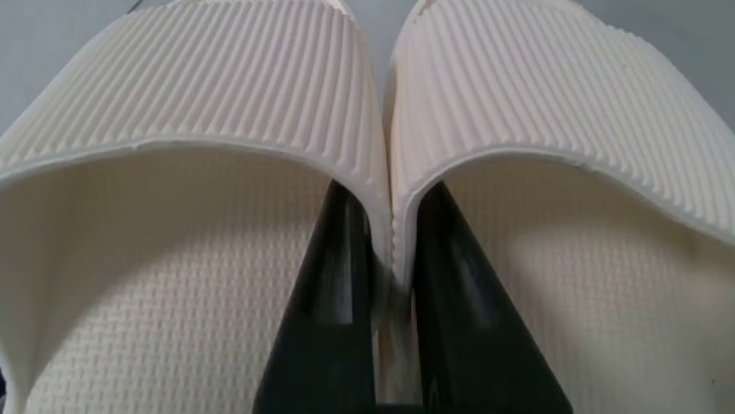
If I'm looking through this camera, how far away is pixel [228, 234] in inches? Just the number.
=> 4.9
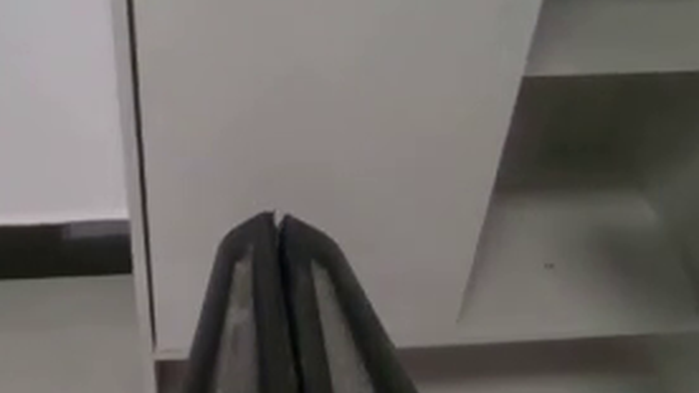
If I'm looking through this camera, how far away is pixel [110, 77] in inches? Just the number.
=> 32.6
